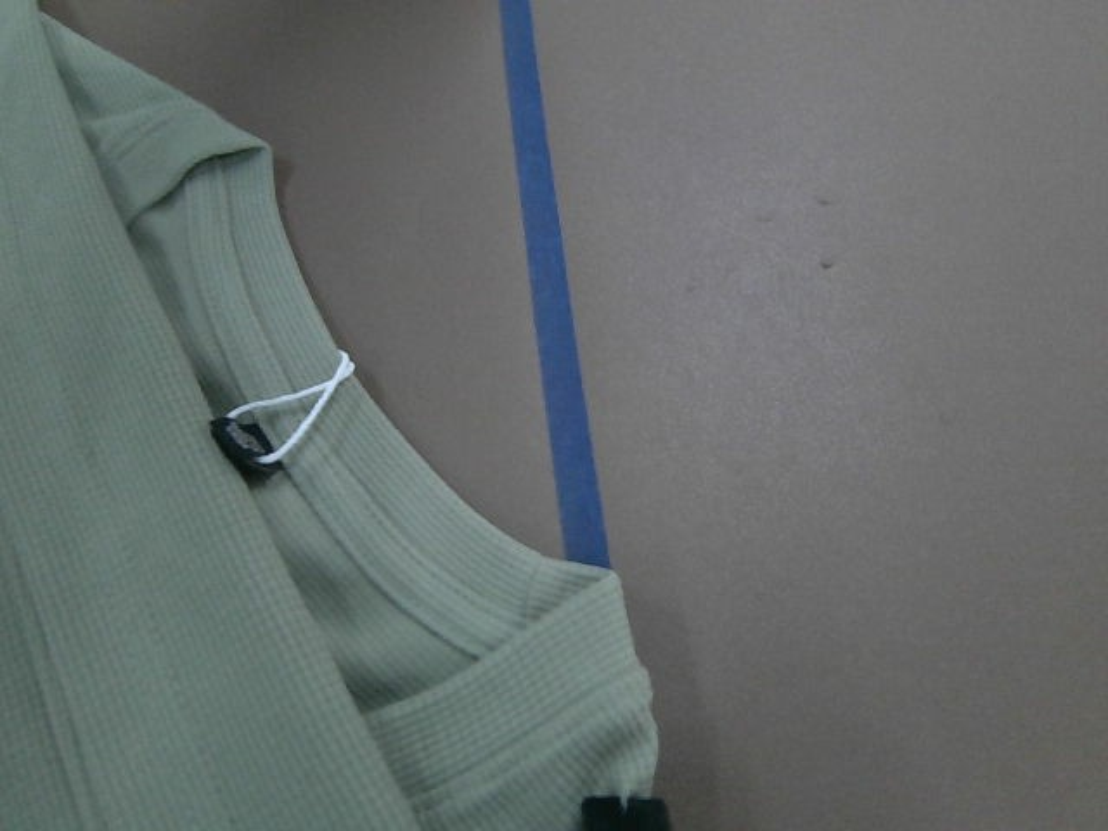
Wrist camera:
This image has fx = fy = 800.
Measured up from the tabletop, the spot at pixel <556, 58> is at 0.000 metres.
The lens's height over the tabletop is 0.179 metres.
